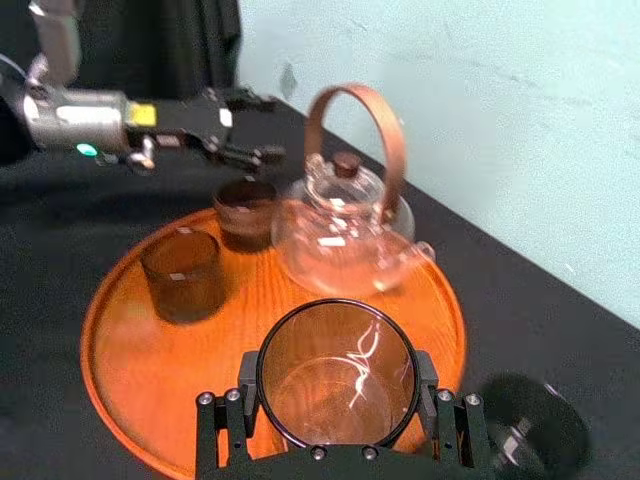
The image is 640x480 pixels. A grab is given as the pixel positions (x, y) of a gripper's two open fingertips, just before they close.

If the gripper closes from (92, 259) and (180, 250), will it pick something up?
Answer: No

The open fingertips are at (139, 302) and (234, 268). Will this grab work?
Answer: Yes

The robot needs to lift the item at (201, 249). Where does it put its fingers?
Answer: [[134, 287], [233, 266]]

